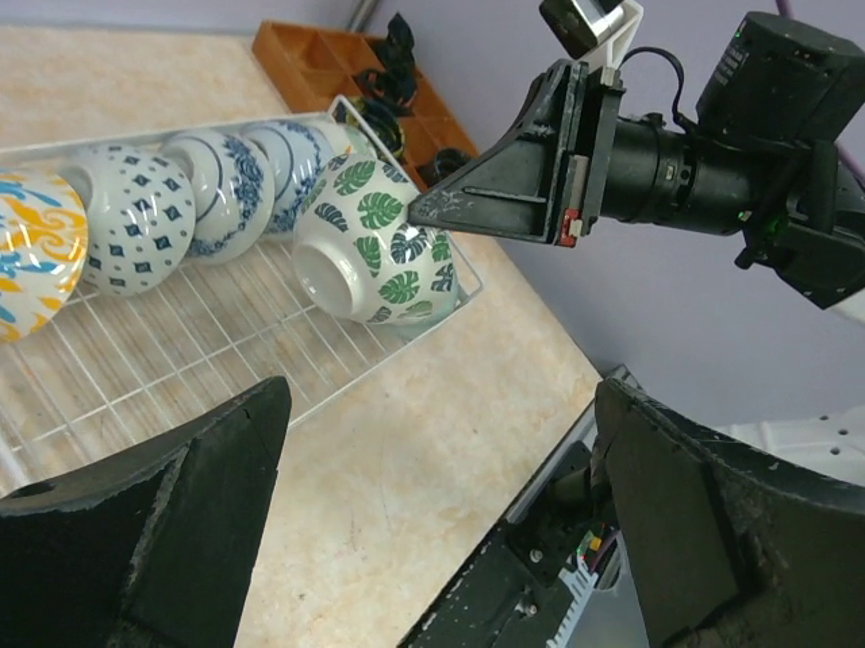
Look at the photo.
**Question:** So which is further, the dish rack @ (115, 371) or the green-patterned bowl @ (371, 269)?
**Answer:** dish rack

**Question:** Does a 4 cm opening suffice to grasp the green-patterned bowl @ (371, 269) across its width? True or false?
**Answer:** False

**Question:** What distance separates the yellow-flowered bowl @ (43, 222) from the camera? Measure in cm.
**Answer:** 31.8

